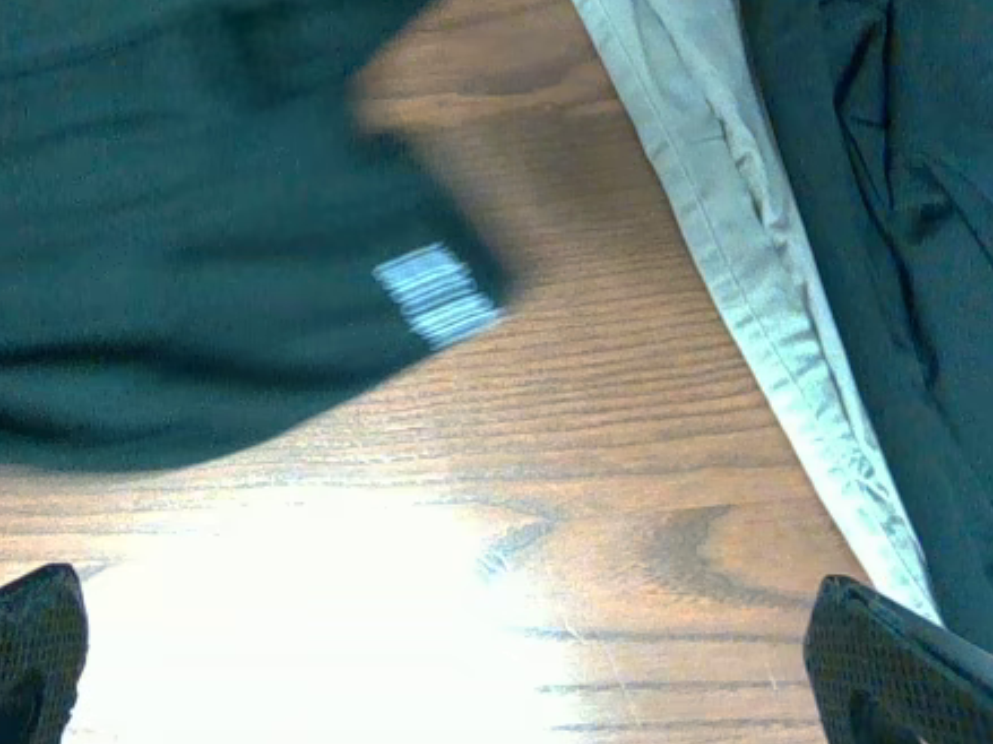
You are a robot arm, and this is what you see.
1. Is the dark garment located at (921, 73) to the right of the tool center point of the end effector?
Yes
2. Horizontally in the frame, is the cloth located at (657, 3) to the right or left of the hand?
Right
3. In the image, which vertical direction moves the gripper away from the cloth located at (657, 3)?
Down
